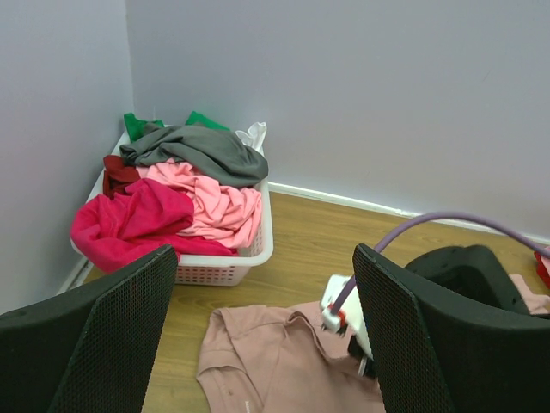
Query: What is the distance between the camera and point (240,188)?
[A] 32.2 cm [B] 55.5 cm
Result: B
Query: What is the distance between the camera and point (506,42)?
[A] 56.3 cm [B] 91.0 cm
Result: A
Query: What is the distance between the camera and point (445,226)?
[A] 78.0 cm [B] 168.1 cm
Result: A
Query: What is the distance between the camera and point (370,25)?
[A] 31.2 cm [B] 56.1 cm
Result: B
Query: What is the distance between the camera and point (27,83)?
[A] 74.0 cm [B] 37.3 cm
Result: B
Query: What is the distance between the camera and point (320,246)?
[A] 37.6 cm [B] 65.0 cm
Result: B
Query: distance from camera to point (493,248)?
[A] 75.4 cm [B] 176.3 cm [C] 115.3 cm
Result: A
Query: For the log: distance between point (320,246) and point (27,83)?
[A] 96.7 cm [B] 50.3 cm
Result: B
